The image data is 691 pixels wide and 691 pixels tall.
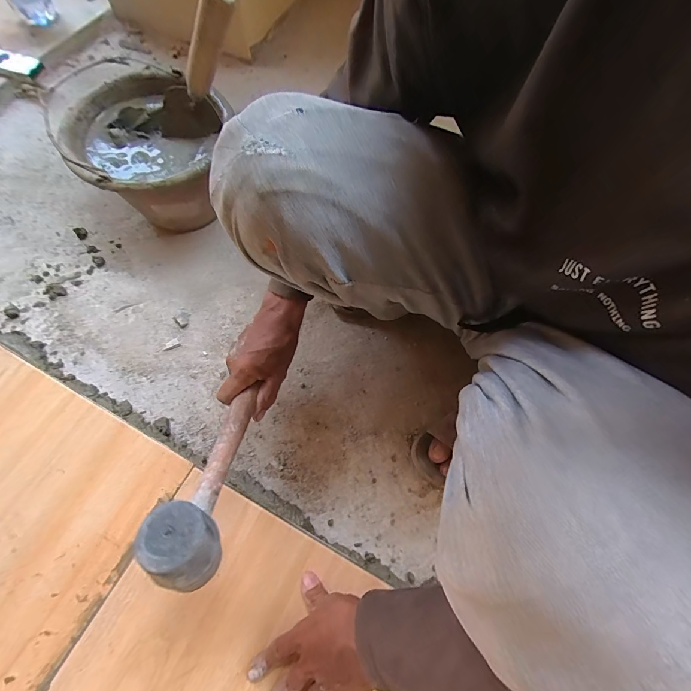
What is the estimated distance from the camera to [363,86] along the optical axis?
0.282 m

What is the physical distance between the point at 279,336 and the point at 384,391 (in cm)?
21.0

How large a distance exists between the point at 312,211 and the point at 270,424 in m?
0.396

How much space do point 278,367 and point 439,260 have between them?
0.239m

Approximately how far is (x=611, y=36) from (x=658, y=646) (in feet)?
0.781

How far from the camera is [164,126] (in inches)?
22.67

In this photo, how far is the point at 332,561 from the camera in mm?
440

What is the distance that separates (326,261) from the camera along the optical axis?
0.223 m

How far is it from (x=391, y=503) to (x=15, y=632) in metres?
0.472

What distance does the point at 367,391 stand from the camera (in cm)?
55.3

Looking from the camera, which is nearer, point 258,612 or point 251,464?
point 258,612

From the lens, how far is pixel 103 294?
598 mm

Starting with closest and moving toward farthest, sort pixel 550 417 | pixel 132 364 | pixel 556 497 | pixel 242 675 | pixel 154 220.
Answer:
pixel 556 497 < pixel 550 417 < pixel 242 675 < pixel 132 364 < pixel 154 220

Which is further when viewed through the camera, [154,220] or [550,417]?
[154,220]

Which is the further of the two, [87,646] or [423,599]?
[87,646]

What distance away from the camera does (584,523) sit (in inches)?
5.27

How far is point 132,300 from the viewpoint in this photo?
1.951 ft

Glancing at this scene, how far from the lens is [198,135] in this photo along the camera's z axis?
0.565 metres

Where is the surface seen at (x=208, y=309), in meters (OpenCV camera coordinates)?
(-0.236, -0.061, 0.594)

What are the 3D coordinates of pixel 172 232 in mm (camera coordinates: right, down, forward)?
(-319, -209, 638)

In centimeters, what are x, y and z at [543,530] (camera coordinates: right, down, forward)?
(7.8, 7.3, 13.6)

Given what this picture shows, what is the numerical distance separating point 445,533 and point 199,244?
62.7 centimetres

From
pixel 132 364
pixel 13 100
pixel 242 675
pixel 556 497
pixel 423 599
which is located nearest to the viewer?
pixel 556 497
